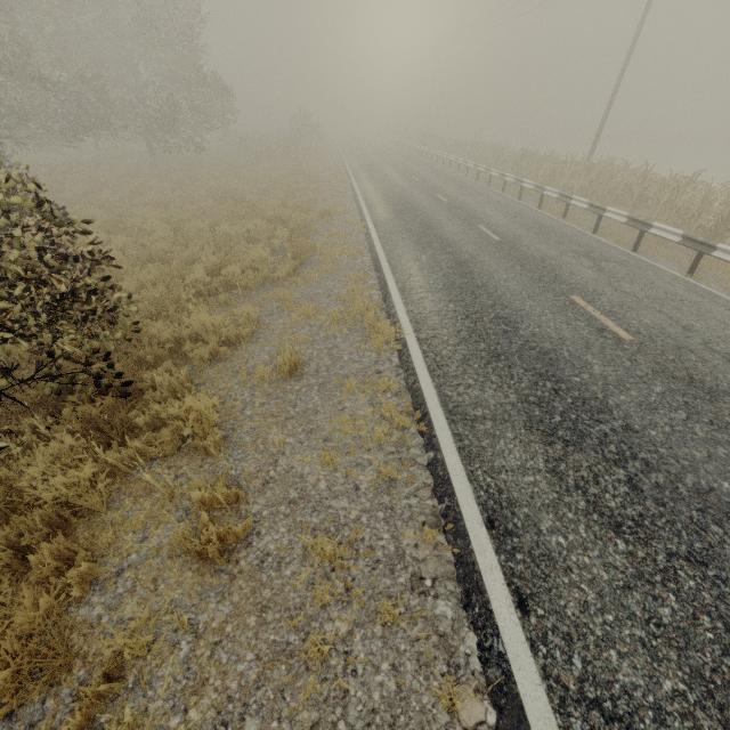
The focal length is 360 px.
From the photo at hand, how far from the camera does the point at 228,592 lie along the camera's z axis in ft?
10.0

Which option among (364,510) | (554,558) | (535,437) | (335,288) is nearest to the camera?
(554,558)

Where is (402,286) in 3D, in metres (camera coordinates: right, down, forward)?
(0.83, -1.74, 8.12)

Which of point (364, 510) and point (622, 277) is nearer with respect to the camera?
point (364, 510)

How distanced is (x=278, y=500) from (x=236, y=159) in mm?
30189

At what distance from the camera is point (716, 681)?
245 centimetres

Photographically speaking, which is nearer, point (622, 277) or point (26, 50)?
point (622, 277)

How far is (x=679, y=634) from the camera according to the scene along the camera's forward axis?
2666mm

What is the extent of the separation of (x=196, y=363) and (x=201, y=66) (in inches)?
1120

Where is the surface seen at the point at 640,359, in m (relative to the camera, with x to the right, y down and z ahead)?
(4.22, -0.08, 5.60)

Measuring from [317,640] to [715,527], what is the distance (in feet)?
12.0

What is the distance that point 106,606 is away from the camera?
2.98 meters

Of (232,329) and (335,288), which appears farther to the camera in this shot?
(335,288)

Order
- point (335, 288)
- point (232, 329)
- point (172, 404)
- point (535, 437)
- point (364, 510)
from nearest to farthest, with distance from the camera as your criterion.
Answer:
point (364, 510) < point (535, 437) < point (172, 404) < point (232, 329) < point (335, 288)

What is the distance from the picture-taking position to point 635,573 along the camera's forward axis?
9.92 ft

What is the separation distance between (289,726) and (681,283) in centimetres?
1088

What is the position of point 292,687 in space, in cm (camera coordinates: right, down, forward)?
(-51, 226, 256)

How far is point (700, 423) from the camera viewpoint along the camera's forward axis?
14.6ft

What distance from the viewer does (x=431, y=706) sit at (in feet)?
8.16

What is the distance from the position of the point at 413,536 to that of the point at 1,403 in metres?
5.36

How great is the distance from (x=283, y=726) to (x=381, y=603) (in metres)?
0.96

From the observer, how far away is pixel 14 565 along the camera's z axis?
328 cm

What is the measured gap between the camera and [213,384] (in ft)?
17.7
